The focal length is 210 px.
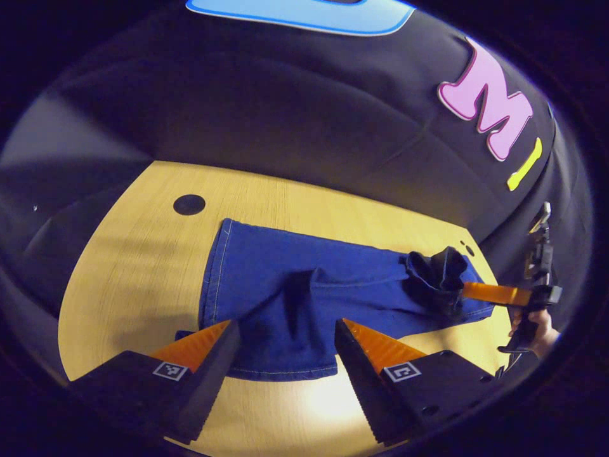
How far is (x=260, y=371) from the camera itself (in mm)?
150

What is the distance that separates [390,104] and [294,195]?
25.8 cm

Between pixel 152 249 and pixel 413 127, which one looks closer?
pixel 152 249

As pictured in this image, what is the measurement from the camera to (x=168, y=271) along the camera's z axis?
7.97 inches

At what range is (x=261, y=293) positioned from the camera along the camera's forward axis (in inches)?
8.82

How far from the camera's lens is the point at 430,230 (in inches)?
19.23

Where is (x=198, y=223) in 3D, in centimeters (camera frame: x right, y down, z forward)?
(-15.7, -1.0, 27.2)

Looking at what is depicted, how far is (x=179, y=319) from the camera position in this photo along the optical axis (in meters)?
0.169

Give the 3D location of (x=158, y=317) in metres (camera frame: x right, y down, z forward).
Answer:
(-0.158, 0.111, 0.159)

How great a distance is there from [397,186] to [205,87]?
428mm

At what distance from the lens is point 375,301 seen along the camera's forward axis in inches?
10.50

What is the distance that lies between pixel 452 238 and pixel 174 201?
0.731 metres

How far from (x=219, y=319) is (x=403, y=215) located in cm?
48.4

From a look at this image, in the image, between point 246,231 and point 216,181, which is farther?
point 216,181

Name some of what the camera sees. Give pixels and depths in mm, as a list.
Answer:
- worktop (138, 254): 200 mm
- jeans (290, 298): 231 mm

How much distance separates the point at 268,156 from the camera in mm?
341

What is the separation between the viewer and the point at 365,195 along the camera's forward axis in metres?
0.456

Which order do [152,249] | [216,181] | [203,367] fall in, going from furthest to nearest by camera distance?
[216,181], [152,249], [203,367]
